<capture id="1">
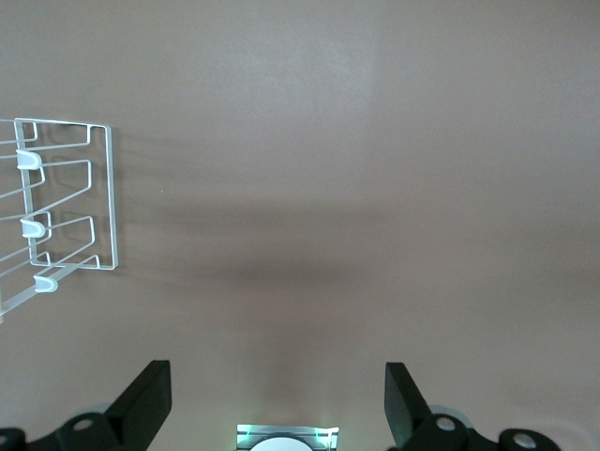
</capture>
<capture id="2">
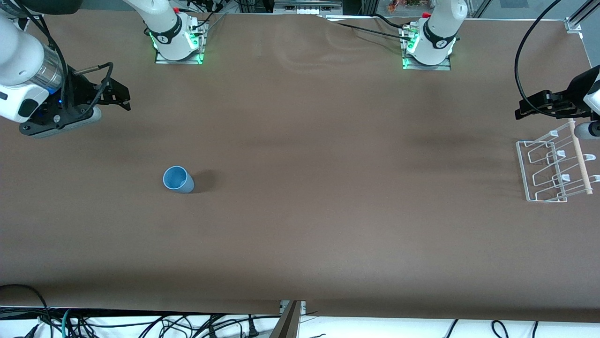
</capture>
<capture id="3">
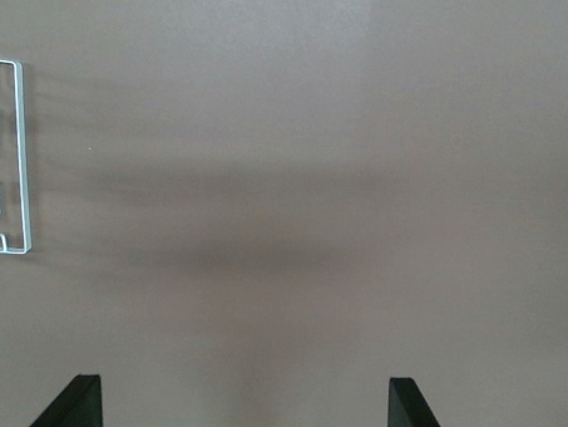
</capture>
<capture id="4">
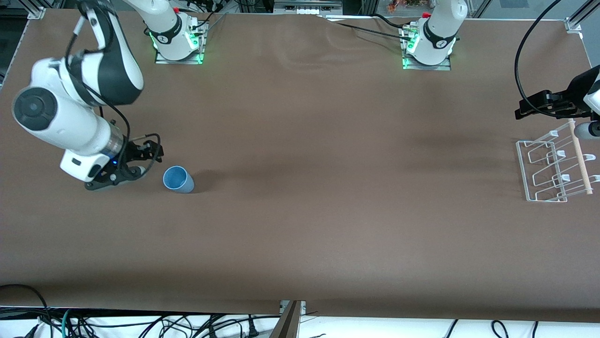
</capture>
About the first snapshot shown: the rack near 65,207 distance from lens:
56.7 centimetres
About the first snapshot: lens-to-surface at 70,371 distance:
65.5 centimetres
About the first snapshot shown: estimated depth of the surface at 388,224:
59.0 centimetres
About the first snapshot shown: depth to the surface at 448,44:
51.5 centimetres
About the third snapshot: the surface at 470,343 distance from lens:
66.1 centimetres
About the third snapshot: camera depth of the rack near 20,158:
55.9 centimetres
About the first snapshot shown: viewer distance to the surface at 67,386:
66.4 centimetres
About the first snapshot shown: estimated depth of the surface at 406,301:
63.0 centimetres
